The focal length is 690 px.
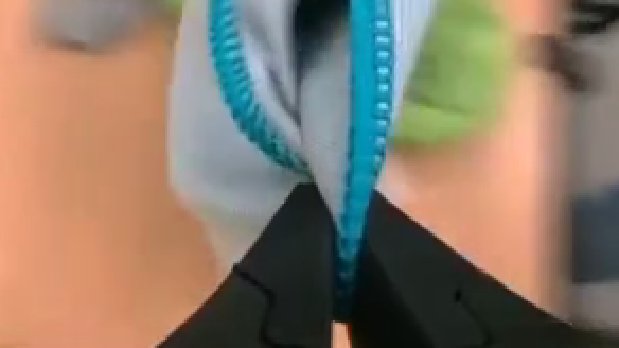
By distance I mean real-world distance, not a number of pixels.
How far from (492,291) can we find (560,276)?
1.362 feet

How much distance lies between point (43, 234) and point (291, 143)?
0.259 metres

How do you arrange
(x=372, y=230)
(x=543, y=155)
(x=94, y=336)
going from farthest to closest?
(x=543, y=155) → (x=94, y=336) → (x=372, y=230)

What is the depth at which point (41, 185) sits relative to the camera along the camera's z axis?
0.329 meters

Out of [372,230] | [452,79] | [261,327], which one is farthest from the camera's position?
[452,79]

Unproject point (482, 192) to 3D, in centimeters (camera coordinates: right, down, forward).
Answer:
(10.9, 1.0, 44.8)

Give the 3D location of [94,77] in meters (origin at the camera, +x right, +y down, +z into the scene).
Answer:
(-0.114, -0.051, 0.352)

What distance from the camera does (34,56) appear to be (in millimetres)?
341

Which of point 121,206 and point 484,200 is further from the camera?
point 484,200

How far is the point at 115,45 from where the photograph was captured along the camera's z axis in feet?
1.184

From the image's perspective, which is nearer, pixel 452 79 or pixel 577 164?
pixel 452 79

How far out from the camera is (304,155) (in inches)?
3.89

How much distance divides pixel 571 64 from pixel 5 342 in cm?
41.1

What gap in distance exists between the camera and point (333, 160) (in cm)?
9.3

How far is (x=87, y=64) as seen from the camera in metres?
0.353

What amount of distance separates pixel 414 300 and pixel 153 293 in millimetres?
288

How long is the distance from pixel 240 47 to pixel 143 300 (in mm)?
260

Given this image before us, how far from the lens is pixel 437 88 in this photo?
0.416 m

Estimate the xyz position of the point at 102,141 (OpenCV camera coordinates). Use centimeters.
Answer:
(-10.7, -1.7, 34.8)

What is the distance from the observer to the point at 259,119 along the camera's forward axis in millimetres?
101

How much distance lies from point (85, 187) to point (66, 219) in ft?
0.060

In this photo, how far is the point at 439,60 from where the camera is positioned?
0.419 metres

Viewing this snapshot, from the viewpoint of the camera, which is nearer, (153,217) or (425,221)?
(153,217)
